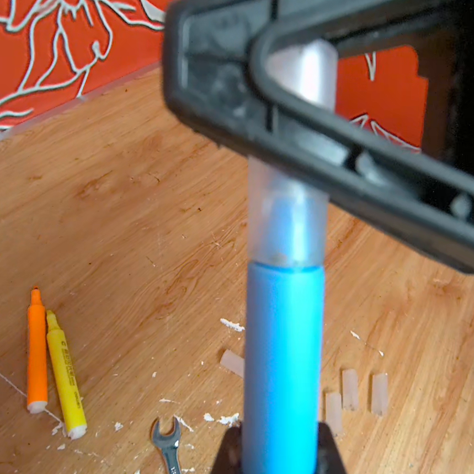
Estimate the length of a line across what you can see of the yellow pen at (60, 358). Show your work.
Actual size ≈ 12.3 cm
Edge pixels: (49, 309), (79, 438)
Size in pixels = √((79 − 49)² + (438 − 309)²) = 132 px
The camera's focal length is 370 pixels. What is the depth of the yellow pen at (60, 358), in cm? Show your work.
Distance = focal length × actual size / size in pixels = 370 × 12.3 / 132 = 34.5 cm
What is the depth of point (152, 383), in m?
0.361
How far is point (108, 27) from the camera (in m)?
0.600
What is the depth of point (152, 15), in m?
0.658
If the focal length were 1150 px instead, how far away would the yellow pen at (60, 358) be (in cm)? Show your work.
Distance = focal length × actual size / size in pixels = 1150 × 12.3 / 132 = 107.2 cm
